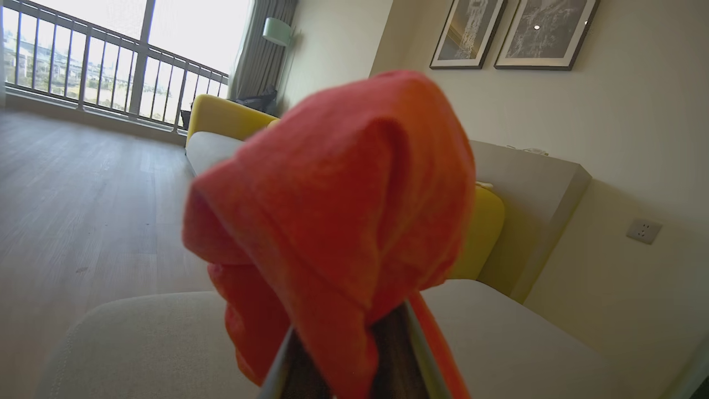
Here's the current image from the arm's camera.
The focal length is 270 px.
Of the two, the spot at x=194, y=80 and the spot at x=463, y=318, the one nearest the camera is the spot at x=463, y=318.
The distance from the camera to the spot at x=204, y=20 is 286 cm.
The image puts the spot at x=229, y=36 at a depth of 303 cm.
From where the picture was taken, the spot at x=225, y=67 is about 310 cm away.
